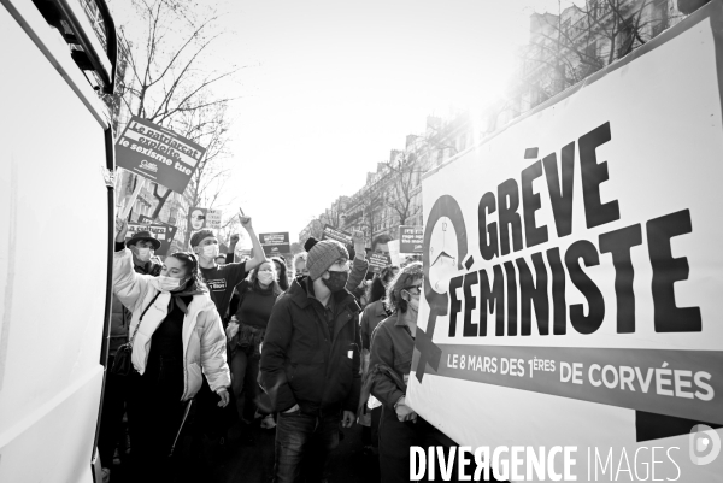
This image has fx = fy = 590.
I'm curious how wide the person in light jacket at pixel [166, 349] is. 1.5 ft.
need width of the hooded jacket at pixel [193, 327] 1.7 ft.
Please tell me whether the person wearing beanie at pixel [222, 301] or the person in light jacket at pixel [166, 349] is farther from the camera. The person wearing beanie.
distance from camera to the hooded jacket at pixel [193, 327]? 9.7 ft.
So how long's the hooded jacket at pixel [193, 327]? 2.9 ft.
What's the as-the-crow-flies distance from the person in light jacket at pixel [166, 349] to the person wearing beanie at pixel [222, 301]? 4.5 ft.
